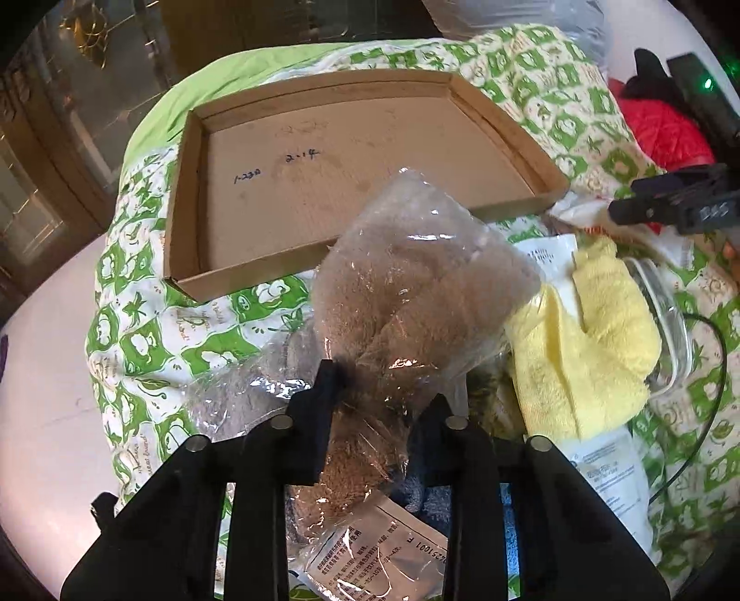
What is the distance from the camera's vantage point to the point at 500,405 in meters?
0.132

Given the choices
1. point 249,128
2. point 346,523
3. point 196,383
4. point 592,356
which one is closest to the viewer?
point 346,523

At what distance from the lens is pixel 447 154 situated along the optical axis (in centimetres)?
22.4

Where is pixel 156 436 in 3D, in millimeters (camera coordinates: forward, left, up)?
(112, 115, -74)

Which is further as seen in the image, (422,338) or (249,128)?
(249,128)

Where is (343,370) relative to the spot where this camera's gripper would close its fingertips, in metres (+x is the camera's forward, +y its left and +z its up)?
(-0.030, 0.008, 0.010)

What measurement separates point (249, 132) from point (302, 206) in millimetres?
122

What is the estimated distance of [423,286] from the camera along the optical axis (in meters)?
0.102

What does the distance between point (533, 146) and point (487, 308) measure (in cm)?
20.6

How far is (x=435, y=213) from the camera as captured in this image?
0.116m

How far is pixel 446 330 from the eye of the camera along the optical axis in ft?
0.319

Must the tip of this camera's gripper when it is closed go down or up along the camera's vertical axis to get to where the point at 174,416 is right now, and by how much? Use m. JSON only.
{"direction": "down", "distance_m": 0.025}

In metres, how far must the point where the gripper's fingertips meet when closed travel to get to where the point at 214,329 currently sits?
0.083

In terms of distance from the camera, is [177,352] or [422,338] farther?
[177,352]

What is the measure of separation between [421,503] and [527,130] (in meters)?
0.344

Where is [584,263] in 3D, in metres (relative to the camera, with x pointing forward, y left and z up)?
(0.147, -0.145, 0.025)

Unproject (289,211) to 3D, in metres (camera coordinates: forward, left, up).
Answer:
(0.185, 0.053, 0.063)

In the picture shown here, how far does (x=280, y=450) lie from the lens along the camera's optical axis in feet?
0.223

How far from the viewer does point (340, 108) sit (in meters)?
0.243

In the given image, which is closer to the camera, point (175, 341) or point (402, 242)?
point (402, 242)

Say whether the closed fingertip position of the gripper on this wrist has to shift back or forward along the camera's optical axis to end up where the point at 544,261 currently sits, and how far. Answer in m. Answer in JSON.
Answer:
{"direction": "forward", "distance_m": 0.032}

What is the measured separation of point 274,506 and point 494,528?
0.160 feet

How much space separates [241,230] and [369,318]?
0.416ft

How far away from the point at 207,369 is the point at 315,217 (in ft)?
0.386

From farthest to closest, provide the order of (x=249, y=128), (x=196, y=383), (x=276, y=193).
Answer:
1. (x=249, y=128)
2. (x=276, y=193)
3. (x=196, y=383)

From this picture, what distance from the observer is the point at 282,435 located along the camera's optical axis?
72mm

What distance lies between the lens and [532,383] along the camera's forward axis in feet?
0.371
